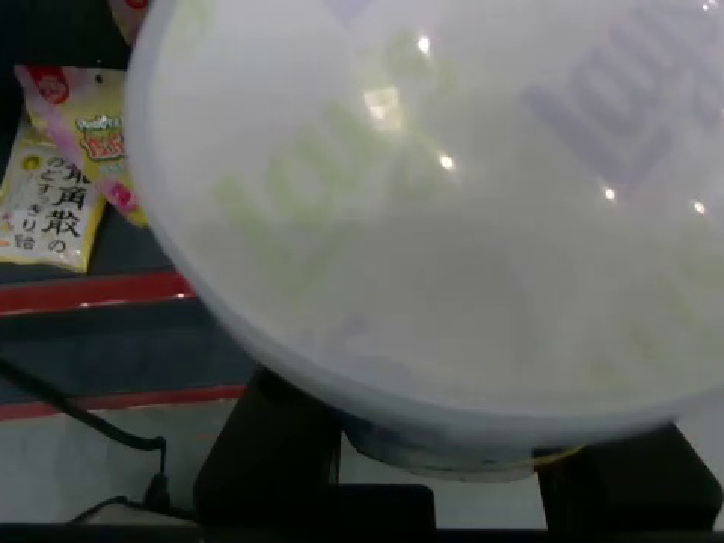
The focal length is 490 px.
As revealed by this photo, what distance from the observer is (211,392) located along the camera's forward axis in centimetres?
97.4

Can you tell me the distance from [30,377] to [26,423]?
10.9cm

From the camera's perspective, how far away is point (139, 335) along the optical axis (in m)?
0.997

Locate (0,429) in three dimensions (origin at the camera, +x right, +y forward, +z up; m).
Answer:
(-0.713, 1.014, -0.312)

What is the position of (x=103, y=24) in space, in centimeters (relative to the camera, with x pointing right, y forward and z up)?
(-31.9, 62.5, 30.5)

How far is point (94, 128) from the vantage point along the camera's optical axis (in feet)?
1.699

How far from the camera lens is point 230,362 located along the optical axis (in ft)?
3.188

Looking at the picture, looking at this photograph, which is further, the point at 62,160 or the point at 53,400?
the point at 53,400

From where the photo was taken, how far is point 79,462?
986 millimetres

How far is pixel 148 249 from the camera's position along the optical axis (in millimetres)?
629

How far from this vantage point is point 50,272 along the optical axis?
0.620 m

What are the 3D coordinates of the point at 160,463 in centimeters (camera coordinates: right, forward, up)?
(-38.8, 97.4, -37.1)

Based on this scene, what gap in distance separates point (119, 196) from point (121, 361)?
1.671 feet

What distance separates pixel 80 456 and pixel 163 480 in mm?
209

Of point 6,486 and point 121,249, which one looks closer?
point 121,249

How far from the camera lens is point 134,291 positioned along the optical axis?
635 millimetres

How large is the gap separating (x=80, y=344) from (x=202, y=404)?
26.2 cm

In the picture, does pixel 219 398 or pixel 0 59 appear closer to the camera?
pixel 0 59

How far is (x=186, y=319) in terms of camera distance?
1.001 meters

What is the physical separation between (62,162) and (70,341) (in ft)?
1.570

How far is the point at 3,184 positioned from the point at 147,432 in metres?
0.555
